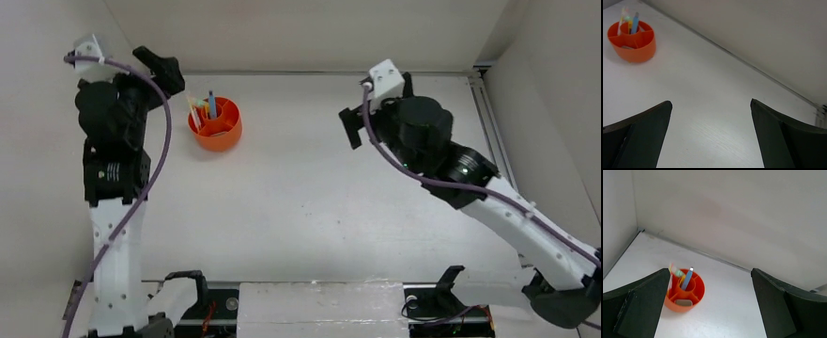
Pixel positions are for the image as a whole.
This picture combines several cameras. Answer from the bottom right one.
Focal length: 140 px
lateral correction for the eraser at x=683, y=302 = left
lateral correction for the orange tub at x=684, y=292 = left
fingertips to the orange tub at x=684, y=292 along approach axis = 4 in
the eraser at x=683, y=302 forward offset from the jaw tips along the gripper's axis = 4 in
